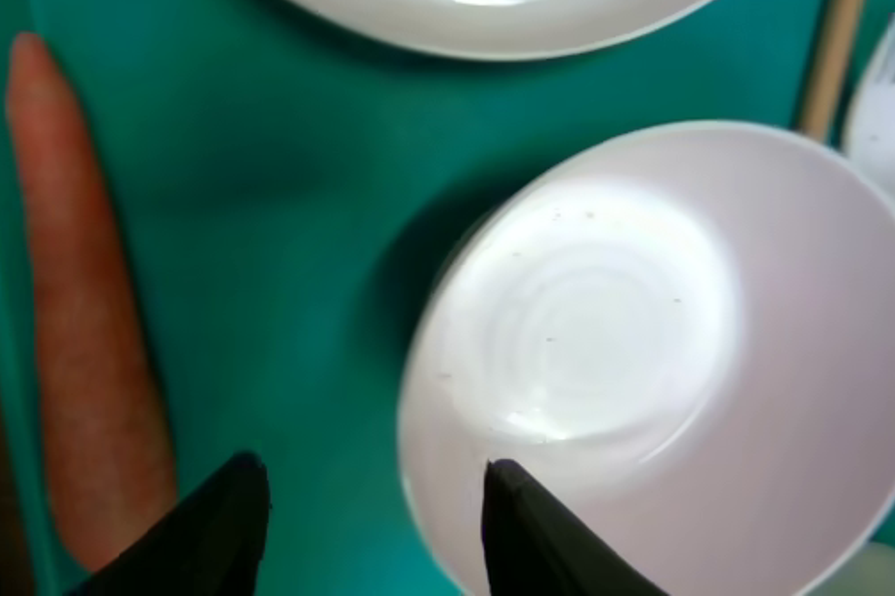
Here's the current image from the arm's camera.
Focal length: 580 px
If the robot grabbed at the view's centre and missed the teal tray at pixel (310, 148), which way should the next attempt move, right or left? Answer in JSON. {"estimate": "left"}
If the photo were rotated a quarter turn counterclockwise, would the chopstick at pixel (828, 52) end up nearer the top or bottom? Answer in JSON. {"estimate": "top"}
